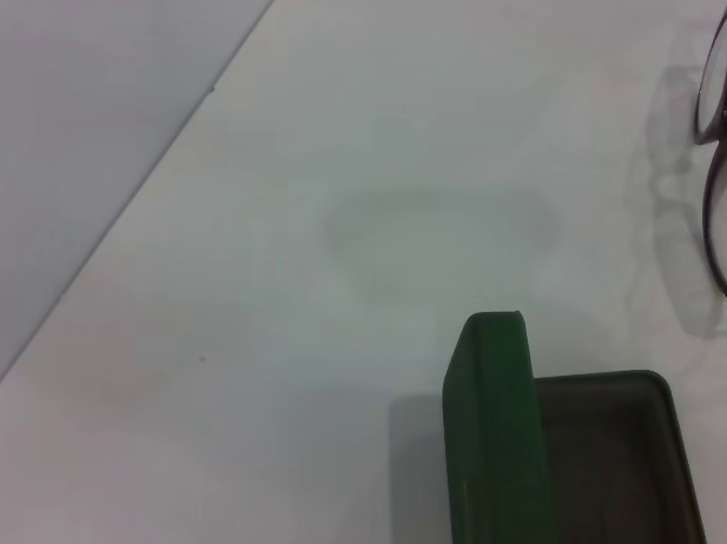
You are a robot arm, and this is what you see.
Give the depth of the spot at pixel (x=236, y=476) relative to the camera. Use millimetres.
280
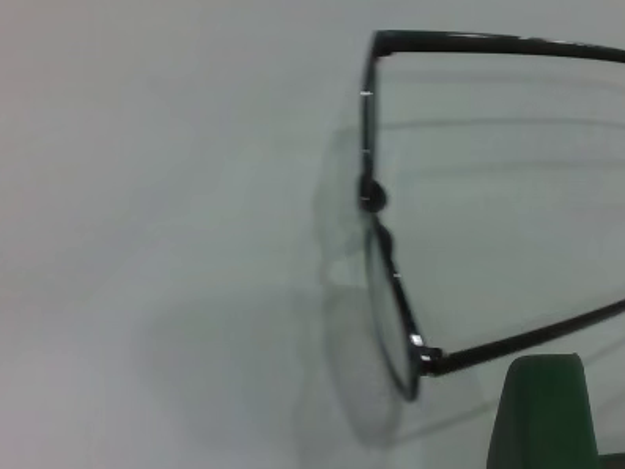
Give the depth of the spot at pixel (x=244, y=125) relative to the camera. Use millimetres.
402
